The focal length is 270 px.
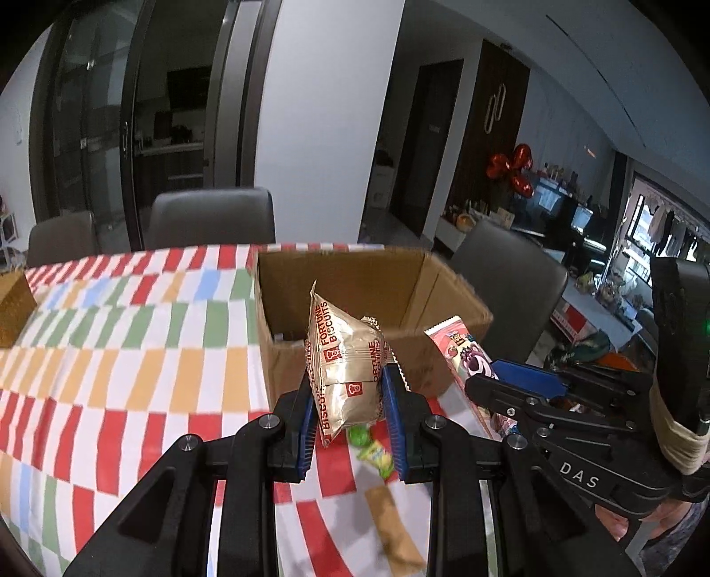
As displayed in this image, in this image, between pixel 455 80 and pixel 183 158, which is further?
pixel 183 158

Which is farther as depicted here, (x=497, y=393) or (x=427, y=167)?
(x=427, y=167)

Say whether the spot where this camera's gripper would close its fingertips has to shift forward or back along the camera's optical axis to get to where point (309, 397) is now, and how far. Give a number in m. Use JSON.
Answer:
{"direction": "back", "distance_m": 0.035}

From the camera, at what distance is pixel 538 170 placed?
2.260 metres

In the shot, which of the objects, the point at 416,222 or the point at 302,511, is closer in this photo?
the point at 302,511

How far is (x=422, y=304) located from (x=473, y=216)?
224.1cm

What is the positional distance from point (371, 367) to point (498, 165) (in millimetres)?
2745

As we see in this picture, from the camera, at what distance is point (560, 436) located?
0.084m

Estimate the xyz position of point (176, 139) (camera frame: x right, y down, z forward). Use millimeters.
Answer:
(-2214, -2054, 2460)

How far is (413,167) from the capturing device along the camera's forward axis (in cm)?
301.1

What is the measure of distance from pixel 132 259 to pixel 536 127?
3.433 meters

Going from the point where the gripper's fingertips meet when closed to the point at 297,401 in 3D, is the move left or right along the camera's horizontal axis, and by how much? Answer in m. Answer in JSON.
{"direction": "left", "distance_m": 0.019}

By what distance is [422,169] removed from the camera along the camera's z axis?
111.18 inches

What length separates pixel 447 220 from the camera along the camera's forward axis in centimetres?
239.4

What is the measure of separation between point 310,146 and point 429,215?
6.191 feet

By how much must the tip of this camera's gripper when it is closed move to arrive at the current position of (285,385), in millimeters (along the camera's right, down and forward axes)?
(-55, 36, 87)

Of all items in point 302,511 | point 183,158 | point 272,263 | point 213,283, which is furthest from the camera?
point 183,158

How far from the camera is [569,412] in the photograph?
0.316 feet

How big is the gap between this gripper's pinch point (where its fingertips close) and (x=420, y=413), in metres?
0.051

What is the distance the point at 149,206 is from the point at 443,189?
345.0 centimetres

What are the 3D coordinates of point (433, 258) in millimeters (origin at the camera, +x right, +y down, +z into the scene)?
(112, -60, 361)

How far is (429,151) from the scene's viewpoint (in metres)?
2.653

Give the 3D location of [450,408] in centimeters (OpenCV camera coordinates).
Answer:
(13.8, 14.8, 34.2)

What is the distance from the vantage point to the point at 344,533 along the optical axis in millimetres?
196

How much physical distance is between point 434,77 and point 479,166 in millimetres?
1341

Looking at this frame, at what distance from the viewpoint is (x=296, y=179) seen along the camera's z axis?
126.2 cm

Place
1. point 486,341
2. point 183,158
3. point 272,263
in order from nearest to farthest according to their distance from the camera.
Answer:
1. point 272,263
2. point 486,341
3. point 183,158
